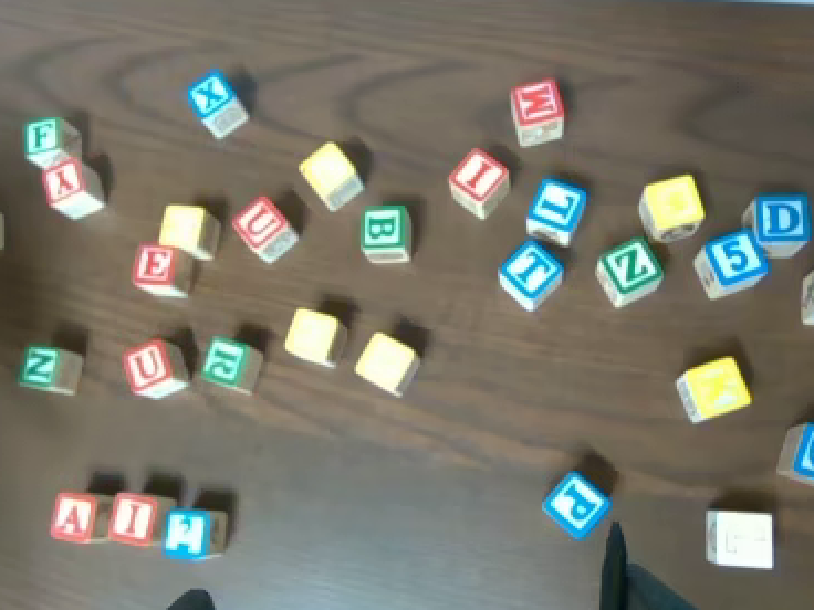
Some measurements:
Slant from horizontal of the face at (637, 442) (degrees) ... 0
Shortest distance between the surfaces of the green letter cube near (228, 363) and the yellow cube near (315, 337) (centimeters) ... 2.5
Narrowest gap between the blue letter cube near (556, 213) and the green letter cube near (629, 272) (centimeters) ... 2.3
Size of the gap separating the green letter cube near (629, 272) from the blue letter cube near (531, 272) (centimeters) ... 2.2
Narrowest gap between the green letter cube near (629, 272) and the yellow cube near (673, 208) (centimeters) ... 1.1
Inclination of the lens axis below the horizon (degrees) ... 72
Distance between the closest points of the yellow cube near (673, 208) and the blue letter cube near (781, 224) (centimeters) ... 2.5
